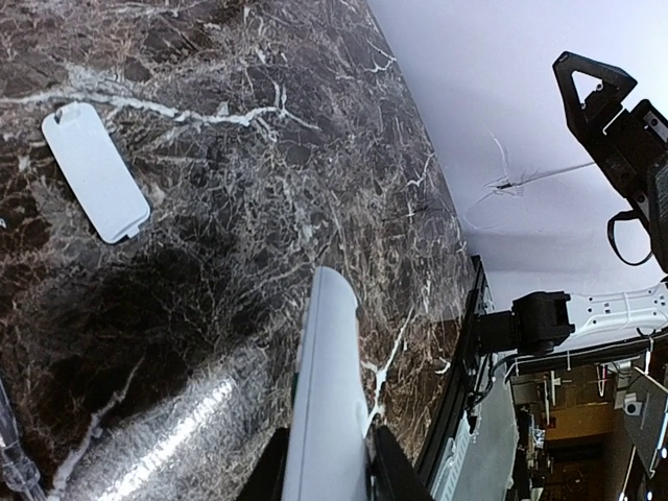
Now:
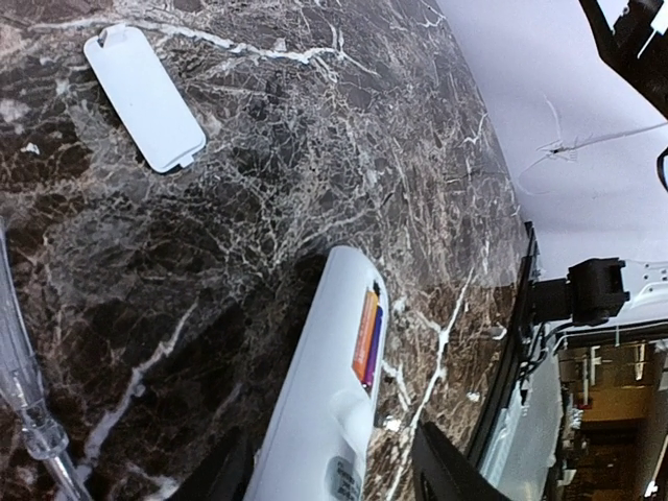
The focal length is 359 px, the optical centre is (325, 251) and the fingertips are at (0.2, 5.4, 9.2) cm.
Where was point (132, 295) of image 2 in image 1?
[88, 352]
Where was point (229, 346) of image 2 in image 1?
[173, 393]
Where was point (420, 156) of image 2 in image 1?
[358, 205]
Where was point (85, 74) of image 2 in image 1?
[43, 150]
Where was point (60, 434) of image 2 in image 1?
[33, 470]
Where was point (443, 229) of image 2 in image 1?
[380, 274]
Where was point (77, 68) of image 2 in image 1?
[37, 144]
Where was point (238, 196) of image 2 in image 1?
[179, 261]
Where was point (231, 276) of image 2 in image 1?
[173, 332]
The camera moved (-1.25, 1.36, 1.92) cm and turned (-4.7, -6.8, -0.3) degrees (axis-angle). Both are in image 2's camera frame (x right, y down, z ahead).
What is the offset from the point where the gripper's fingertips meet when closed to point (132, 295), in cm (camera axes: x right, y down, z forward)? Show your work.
In image 1: (88, 352)
Lens distortion: too large to triangulate
Estimated depth: about 10.4 cm
Right of the camera: about -6.3 cm
Down from the camera: about 1.4 cm
Offset = (right, down, depth) - fingertips = (-6.3, 1.4, 10.4) - (0.2, 5.4, 9.2) = (-6.5, -4.0, 1.2) cm
If I closed now, would that point be between the fingertips? no
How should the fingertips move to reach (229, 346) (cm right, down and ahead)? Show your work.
In image 1: (173, 393)
Lens distortion: too large to triangulate
Estimated depth: about 12.8 cm
Right of the camera: about -3.6 cm
Down from the camera: about 3.5 cm
Offset = (right, down, depth) - fingertips = (-3.6, 3.5, 12.8) - (0.2, 5.4, 9.2) = (-3.8, -1.9, 3.6) cm
If I closed now, would that point be between the fingertips? no
